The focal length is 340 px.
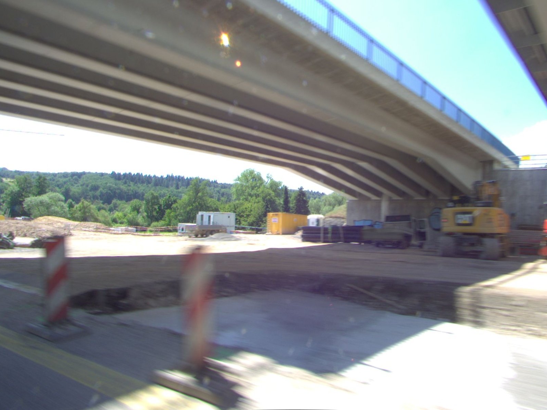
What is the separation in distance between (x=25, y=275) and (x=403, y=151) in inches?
653

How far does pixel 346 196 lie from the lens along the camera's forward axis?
1195 inches

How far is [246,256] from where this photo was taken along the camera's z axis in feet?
54.5

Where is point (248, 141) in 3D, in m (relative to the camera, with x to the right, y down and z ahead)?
(-1.24, -3.12, 17.28)

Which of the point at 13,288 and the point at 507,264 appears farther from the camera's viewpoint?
the point at 507,264

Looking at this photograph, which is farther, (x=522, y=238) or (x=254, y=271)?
(x=522, y=238)

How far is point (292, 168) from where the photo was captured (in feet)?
83.5

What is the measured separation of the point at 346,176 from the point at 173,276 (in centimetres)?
1992

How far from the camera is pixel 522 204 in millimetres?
23487

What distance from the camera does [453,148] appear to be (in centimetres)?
2142

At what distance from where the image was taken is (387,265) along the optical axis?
13.7m

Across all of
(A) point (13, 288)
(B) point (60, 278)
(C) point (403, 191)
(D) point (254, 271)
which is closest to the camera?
(B) point (60, 278)

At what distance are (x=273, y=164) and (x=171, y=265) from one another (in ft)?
43.3

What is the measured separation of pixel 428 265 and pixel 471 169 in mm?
14397

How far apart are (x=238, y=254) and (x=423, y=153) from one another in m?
11.4

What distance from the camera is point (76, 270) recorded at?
996 centimetres

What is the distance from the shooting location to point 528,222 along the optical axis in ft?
76.3

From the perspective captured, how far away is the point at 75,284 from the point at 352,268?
8.82 m

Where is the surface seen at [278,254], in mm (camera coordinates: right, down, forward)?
(270, 2632, 18598)

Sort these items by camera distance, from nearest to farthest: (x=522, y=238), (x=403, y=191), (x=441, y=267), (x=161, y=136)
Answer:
(x=441, y=267) → (x=161, y=136) → (x=522, y=238) → (x=403, y=191)

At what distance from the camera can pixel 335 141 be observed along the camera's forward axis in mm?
16277

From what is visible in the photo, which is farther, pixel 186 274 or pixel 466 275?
pixel 466 275

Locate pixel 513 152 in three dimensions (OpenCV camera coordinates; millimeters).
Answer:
(20725, -4377, 27881)
